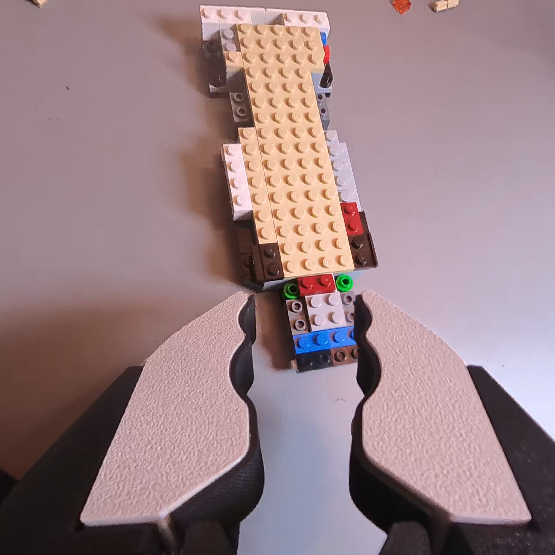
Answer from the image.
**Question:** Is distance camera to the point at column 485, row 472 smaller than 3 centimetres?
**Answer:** Nope.

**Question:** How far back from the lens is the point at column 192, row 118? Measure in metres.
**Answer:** 0.209 metres.

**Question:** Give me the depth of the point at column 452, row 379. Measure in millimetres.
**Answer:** 85 millimetres.

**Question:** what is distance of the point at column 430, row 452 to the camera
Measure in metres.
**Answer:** 0.067 metres.

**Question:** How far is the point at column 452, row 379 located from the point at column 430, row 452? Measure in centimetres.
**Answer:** 2.3 centimetres.

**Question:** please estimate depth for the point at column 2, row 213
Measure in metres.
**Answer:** 0.180 metres.

